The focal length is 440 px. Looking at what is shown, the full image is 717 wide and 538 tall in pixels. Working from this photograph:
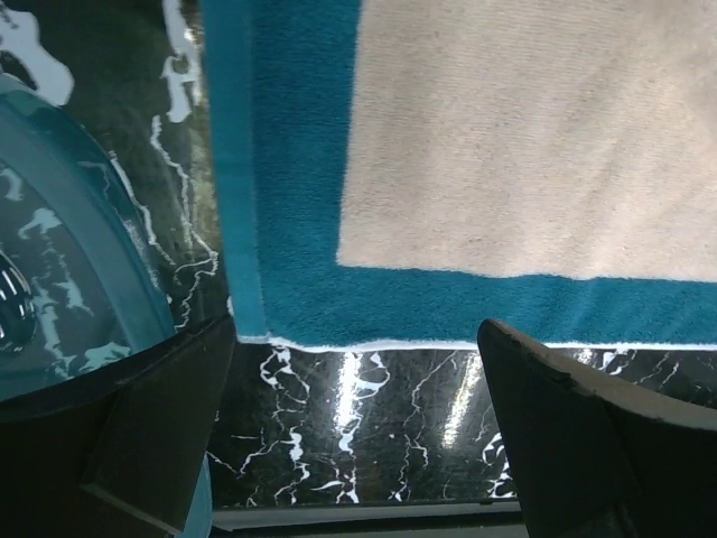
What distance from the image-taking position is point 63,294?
8.07 inches

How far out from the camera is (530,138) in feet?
0.615

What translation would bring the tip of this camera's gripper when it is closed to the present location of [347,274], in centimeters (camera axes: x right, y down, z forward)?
(-0.4, -1.9, 6.4)

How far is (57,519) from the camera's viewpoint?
0.069 meters

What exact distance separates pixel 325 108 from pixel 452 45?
5.4 centimetres

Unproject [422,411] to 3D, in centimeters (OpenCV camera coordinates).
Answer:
(4.0, 9.0, 28.2)

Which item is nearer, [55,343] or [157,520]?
[157,520]

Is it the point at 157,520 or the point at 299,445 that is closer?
the point at 157,520

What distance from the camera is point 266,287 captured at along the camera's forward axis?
0.209 meters

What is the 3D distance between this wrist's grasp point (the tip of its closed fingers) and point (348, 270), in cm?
6.7

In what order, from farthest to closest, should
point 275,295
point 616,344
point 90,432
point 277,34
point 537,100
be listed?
point 616,344 > point 275,295 > point 537,100 > point 277,34 > point 90,432

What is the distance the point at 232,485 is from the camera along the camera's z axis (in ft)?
0.997

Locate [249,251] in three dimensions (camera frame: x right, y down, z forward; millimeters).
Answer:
(-51, -10, 200)

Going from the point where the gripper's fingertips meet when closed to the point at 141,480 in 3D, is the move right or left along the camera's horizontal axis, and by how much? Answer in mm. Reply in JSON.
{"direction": "left", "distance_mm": 44}

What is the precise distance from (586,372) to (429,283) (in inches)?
5.03

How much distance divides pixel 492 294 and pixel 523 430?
0.125 m

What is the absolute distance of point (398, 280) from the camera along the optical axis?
0.716ft

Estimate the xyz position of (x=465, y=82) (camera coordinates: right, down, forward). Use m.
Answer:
(0.042, -0.076, 0.173)

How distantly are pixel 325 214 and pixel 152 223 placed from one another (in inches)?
2.99

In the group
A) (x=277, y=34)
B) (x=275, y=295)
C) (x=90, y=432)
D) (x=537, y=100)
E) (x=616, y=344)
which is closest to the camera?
(x=90, y=432)

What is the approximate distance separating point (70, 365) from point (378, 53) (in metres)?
0.218

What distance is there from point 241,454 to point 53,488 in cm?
23.9

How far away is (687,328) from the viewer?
0.260 meters

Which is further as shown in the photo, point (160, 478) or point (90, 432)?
point (160, 478)

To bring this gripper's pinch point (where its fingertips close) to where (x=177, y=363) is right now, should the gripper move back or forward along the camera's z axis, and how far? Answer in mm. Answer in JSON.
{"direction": "back", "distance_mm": 43}

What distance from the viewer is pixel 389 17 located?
0.157 m

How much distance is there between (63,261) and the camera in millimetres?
196
